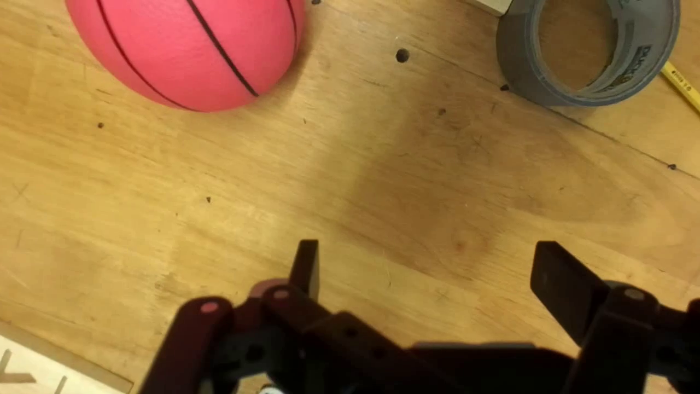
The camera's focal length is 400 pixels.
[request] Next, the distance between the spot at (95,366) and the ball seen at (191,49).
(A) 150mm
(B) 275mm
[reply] B
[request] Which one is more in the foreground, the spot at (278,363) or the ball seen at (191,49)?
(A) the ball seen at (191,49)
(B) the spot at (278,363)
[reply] B
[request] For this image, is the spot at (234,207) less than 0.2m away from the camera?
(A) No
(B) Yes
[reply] A
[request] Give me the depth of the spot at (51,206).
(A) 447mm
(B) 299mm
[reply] B
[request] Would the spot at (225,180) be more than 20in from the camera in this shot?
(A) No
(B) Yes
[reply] A
